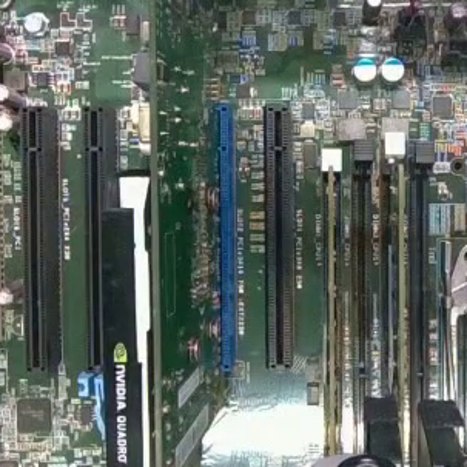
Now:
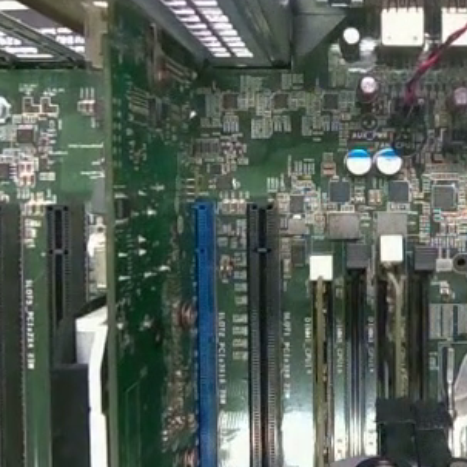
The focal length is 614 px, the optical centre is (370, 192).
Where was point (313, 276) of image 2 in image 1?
[325, 168]
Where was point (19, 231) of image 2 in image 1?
[56, 135]
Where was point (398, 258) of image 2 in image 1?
[401, 153]
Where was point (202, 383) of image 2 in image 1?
[223, 268]
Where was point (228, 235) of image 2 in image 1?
[246, 139]
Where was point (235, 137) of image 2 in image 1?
[253, 50]
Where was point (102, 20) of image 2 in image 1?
out of view
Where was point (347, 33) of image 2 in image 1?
out of view
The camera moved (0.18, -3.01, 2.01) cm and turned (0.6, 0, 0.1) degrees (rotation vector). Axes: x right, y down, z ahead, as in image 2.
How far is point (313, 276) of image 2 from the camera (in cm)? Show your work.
Same point in image 1: (325, 168)
Lens distortion: small
With the camera's turn undone = (325, 168) rotated by (-0.6, 0, -0.1) degrees = (325, 175)
Shift in y = 175 − 276 = -101 px
Pixels from centre = 175 − 192 = -17 px
Depth = (focal length × move down − pixels from centre × move ahead) ÷ shift = (614 × (-3.01) − (-17) × 2.01) ÷ (-101) = (-1848.14 − (-34.17)) ÷ (-101) = -1813.97 ÷ (-101) = 18.0 cm
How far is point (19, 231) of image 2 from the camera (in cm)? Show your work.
Same point in image 1: (56, 135)
Lens distortion: small
With the camera's turn undone = (56, 135) rotated by (-0.6, 0, -0.1) degrees = (56, 142)
Shift in y = 142 − 231 = -89 px
Pixels from centre = 142 − 192 = -50 px
Depth = (focal length × move down − pixels from centre × move ahead) ÷ shift = (614 × (-3.01) − (-50) × 2.01) ÷ (-89) = (-1848.14 − (-100.5)) ÷ (-89) = -1747.64 ÷ (-89) = 19.6 cm
